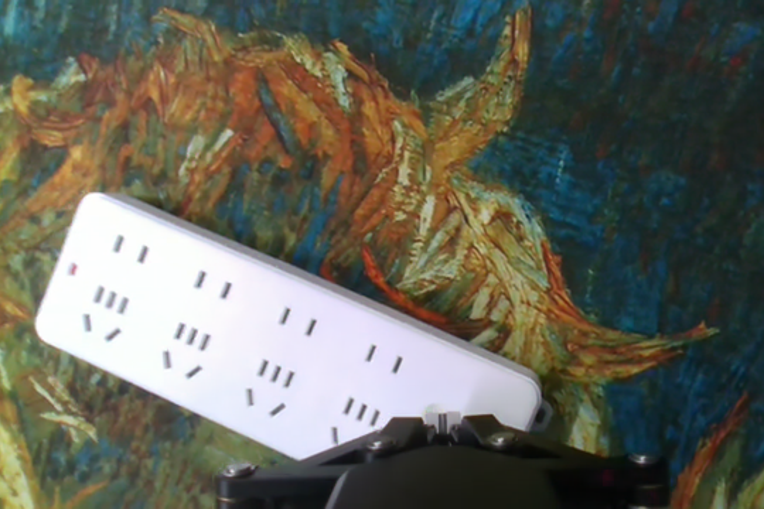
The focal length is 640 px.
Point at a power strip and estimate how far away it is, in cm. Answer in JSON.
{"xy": [294, 361], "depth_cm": 28.3}
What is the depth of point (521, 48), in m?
0.301
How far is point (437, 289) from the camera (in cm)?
30.5
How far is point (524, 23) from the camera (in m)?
0.300
